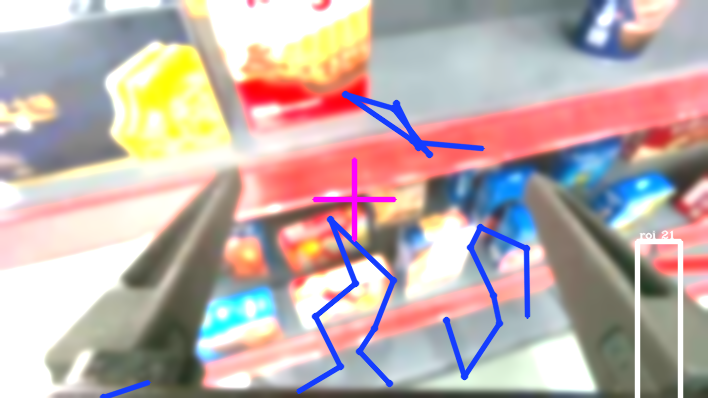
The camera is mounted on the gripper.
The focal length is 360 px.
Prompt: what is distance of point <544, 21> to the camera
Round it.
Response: Roughly 41 centimetres from the viewpoint.

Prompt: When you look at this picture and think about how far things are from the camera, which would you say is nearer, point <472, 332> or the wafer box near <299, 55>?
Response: It looks like the wafer box near <299, 55> is nearer.

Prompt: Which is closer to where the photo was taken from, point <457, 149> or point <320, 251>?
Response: Point <457, 149> is the nearer one.

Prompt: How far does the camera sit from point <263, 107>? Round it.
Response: Maybe 27 centimetres.

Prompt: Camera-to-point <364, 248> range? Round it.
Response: I'd say 65 centimetres.

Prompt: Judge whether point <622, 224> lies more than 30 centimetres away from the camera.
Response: Yes.

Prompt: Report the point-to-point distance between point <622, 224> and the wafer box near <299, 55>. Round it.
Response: About 69 centimetres.

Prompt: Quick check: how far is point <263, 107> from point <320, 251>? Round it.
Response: ~38 centimetres

